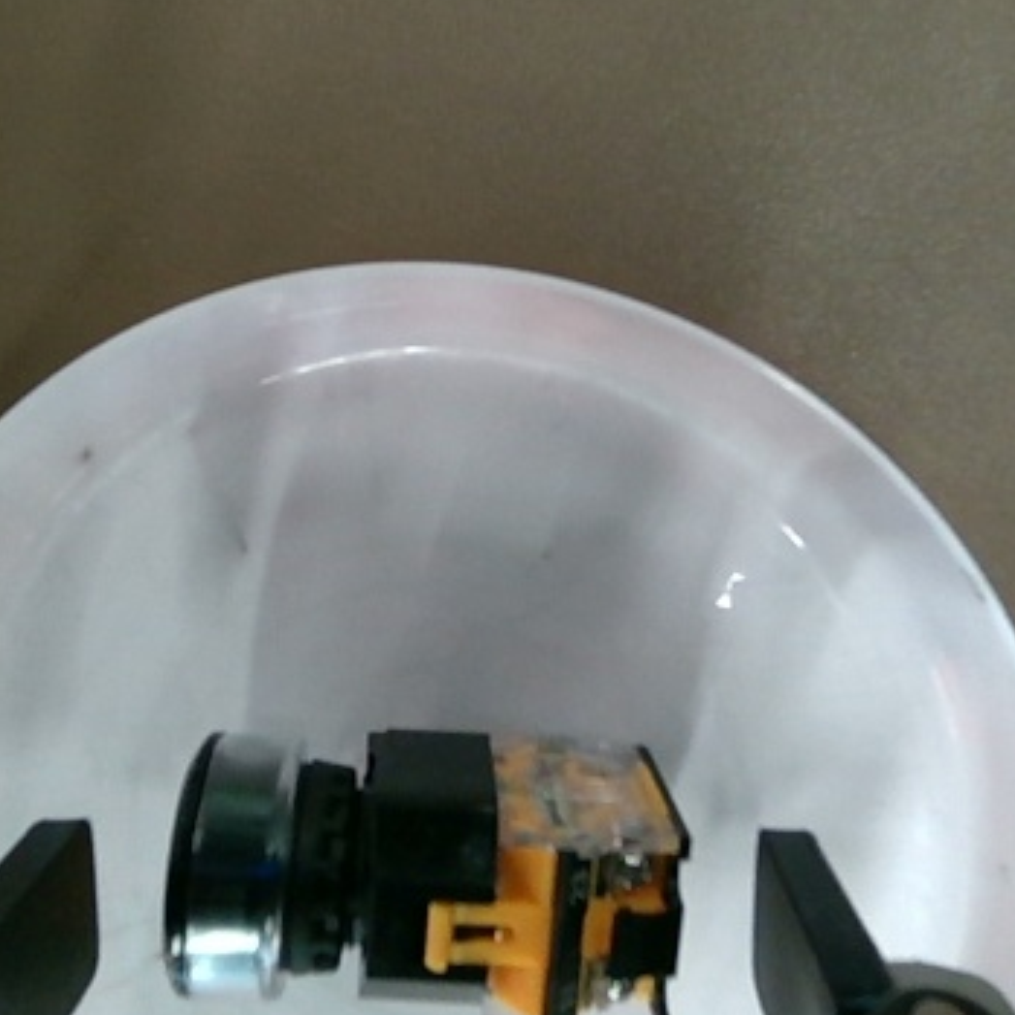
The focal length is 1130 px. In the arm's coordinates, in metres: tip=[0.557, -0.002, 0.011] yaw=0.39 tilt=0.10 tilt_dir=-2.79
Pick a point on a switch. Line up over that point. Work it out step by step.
Switch: at (431, 888)
Spot straight below the gripper: (436, 856)
Offset right in the picture ≈ 0.003 m
Offset up in the picture ≈ 0.005 m, ignoring height (the point only appears below the landing spot because of the viewpoint)
Picture right, in the arm's axes = (cos(yaw), sin(yaw)) = (cos(0.39), sin(0.39)) = (0.925, 0.380)
Picture up, in the arm's axes = (-sin(yaw), cos(yaw)) = (-0.380, 0.925)
Move = offset right × picture right + offset up × picture up = 0.003 × (0.925, 0.380) + 0.005 × (-0.380, 0.925) = (0.001, 0.006) m
New position = tip + move = (0.557, -0.002) + (0.001, 0.006) = (0.558, 0.004) m
Distance to move = √(0.001² + 0.006²) = 0.006 m
Lined up before moving (within 0.02 m)? 0.006 < 0.02, so yes
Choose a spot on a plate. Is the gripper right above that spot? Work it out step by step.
Plate: at (443, 501)
Spot straight below the gripper: (436, 856)
Offset right in the picture ≈ 0.000 m
Offset up in the picture ≈ 0.050 m
Picture right, in the arm's axes = (cos(yaw), sin(yaw)) = (cos(0.39), sin(0.39)) = (0.925, 0.380)
Picture up, in the arm's axes = (-sin(yaw), cos(yaw)) = (-0.380, 0.925)
Move = offset right × picture right + offset up × picture up = 0.000 × (0.925, 0.380) + 0.050 × (-0.380, 0.925) = (-0.019, 0.046) m
New position = tip + move = (0.557, -0.002) + (-0.019, 0.046) = (0.538, 0.044) m
Distance to move = √((-0.019)² + 0.046²) = 0.050 m
Lined up (within 0.02 m)? 0.050 ≥ 0.02, so no
